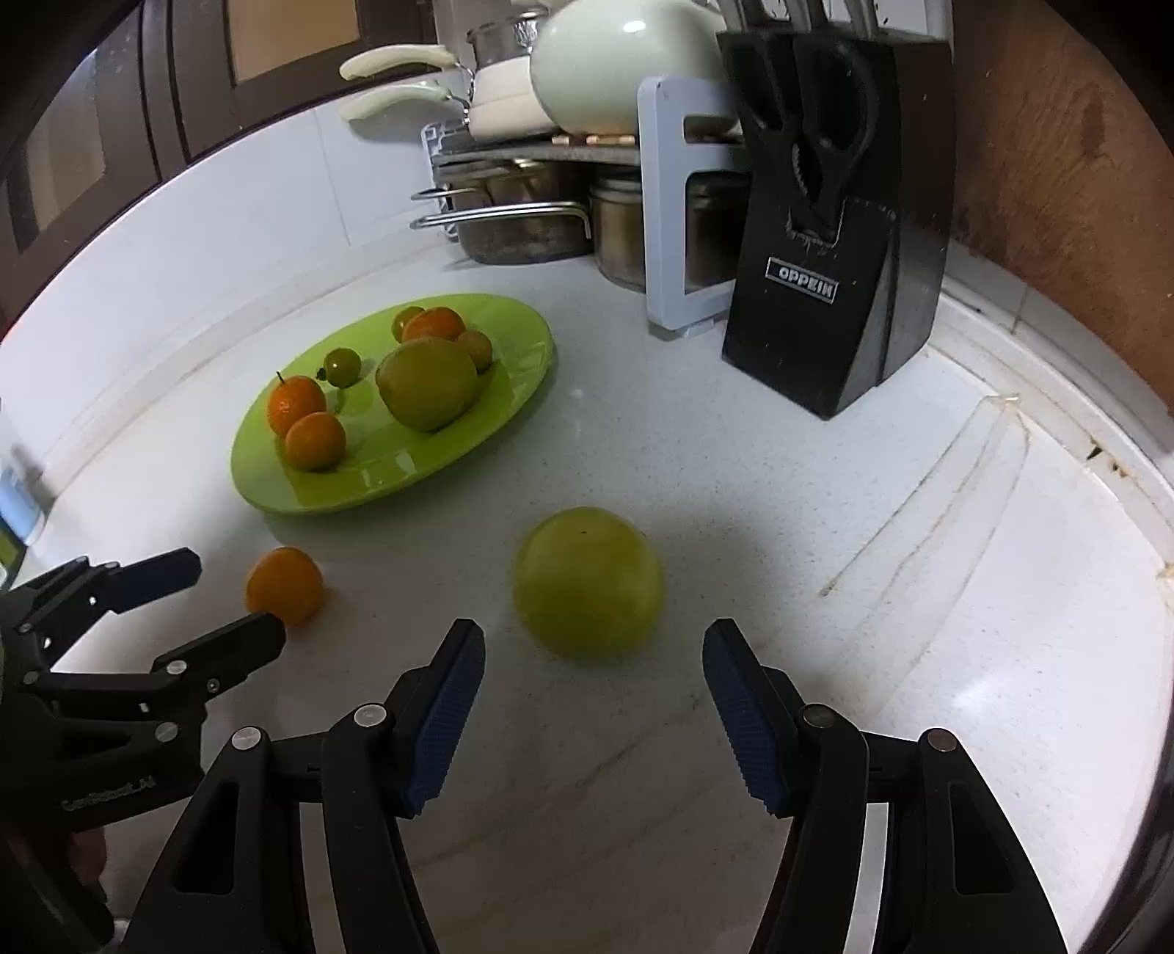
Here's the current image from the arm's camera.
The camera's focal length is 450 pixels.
Horizontal move in the image needed to bring the orange seen at (x=283, y=584) to the large green fruit seen at (x=588, y=584): right.
For the large green fruit seen at (x=588, y=584) to get to the plate seen at (x=385, y=459), it must be dragged across the image to the left.
toward the plate seen at (x=385, y=459), the camera-relative depth direction for the large green fruit seen at (x=588, y=584): farther
